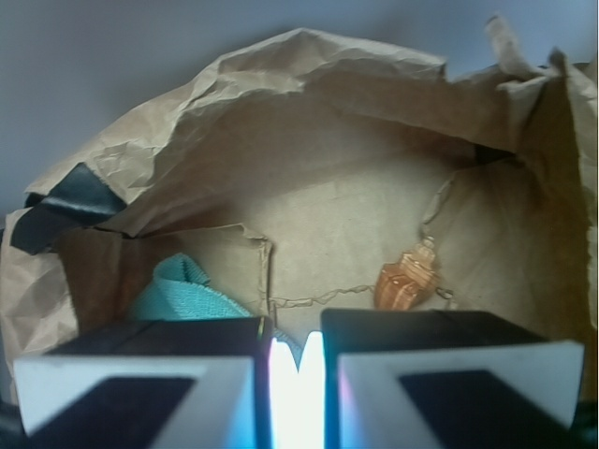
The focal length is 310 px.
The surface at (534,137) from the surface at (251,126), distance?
0.133 m.
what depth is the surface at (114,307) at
0.191 m.
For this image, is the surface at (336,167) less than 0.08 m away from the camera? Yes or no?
No.
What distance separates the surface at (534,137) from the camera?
0.118 m.
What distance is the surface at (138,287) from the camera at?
0.203 m.
